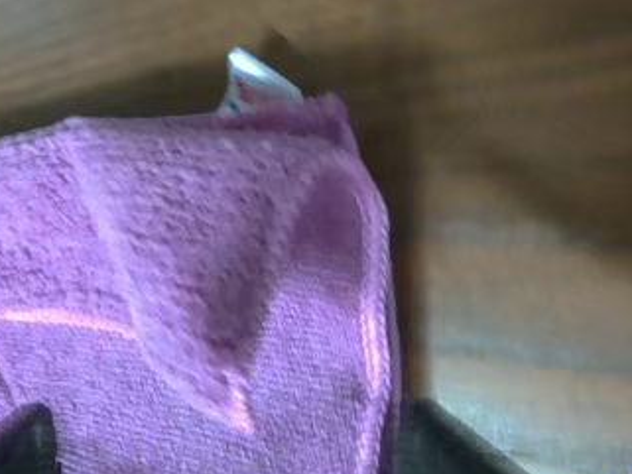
Q: How far away does the surface at (91, 115) sit from the point where this was shot in centimeters?
A: 19 cm
Q: Determine whether the surface at (18, 77) or the surface at (160, 101) is closer to the camera.
A: The surface at (160, 101)
Q: Which lies at the greater depth: the surface at (20, 79) or the surface at (573, 355)?
A: The surface at (20, 79)
Q: Given the surface at (209, 272) and the surface at (410, 333), return the one closer to the camera.
A: The surface at (209, 272)
